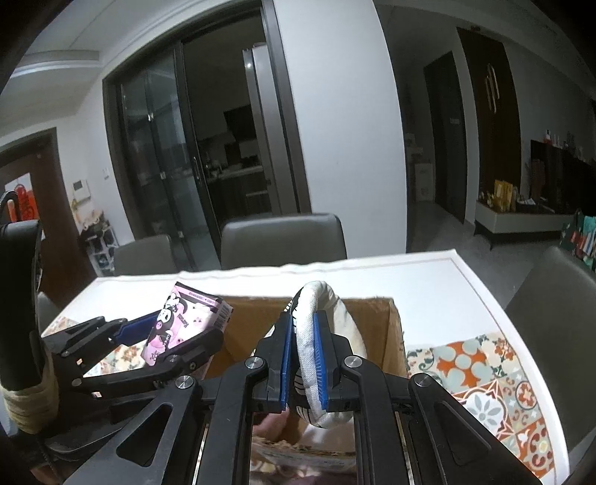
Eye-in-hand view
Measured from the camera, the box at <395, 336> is 178 mm away.
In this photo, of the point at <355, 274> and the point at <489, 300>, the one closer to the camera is the point at <489, 300>.
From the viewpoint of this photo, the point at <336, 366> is 76 mm away.
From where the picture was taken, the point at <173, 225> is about 1667 mm away.
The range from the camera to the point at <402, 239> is 1374 mm.
